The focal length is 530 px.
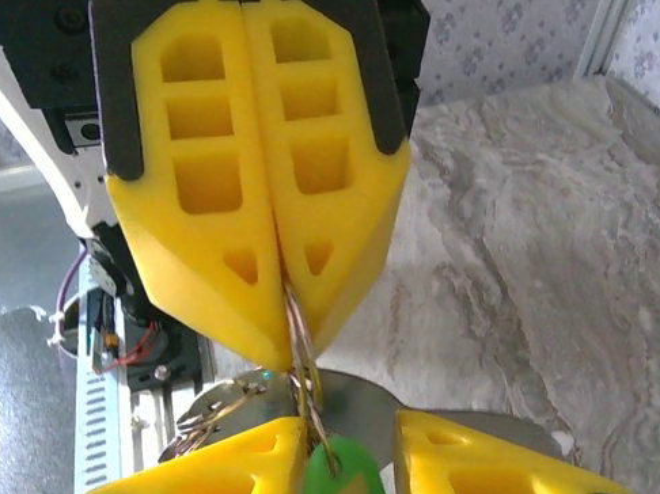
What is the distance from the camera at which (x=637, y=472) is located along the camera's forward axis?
45.0 centimetres

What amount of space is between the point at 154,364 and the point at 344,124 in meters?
0.494

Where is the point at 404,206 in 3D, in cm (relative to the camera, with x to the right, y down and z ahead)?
(9.5, -5.1, 67.4)

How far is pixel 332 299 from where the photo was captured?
84mm

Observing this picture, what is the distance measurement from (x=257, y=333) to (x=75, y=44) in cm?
8.2

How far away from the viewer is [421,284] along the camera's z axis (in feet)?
1.944

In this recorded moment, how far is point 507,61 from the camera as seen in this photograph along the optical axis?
2.864 ft

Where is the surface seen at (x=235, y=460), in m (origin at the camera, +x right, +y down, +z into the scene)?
(-0.013, 0.030, 0.075)

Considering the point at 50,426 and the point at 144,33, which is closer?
the point at 144,33

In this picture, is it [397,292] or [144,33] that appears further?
[397,292]

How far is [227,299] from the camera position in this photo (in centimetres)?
8.1

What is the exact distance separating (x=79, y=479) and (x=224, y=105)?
48.2 cm

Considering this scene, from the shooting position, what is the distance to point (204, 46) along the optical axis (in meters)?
0.094

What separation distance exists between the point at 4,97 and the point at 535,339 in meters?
0.519

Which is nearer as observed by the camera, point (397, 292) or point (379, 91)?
point (379, 91)

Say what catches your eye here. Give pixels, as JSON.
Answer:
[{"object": "keyring", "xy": [302, 354]}]

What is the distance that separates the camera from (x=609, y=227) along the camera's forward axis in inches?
25.22

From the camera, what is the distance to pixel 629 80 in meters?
0.861
